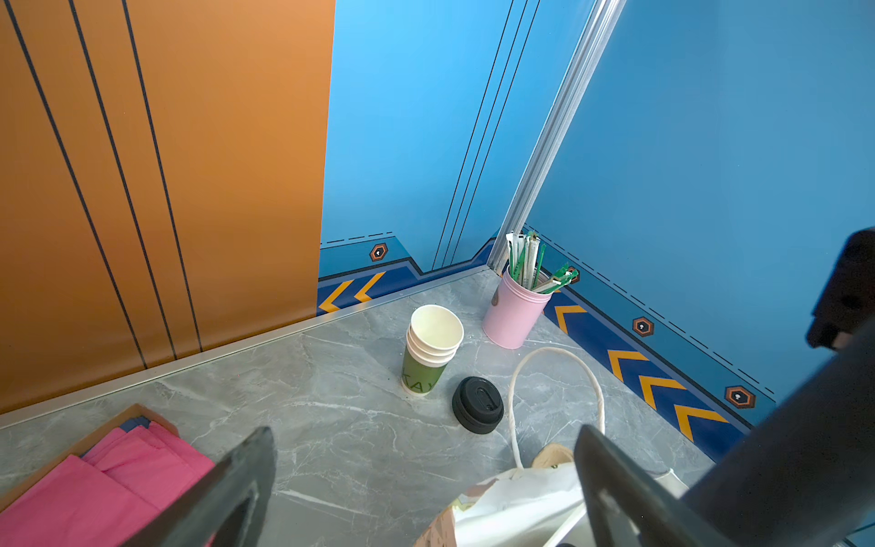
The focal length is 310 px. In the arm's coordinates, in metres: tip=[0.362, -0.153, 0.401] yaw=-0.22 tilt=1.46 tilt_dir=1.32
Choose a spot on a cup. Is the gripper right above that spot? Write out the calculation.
Cup: at (435, 333)
Going straight down, the gripper lands: below the picture
Error right in the picture ≈ 0.078 m
Error up in the picture ≈ 0.308 m
Picture right, in the arm's axes = (cos(yaw), sin(yaw)) = (cos(-0.22), sin(-0.22)) = (0.976, -0.218)
Picture up, in the arm's axes = (-sin(yaw), cos(yaw)) = (0.218, 0.976)
Move = error right * picture right + error up * picture up = 0.078 * (0.976, -0.218) + 0.308 * (0.218, 0.976) = (0.143, 0.284) m
Target = tip + move = (0.362, -0.153) + (0.143, 0.284) = (0.505, 0.131) m
Distance to move = sqrt(0.143^2 + 0.284^2) = 0.318 m
Lined up (within 0.02 m)? 0.318 >= 0.02, so no
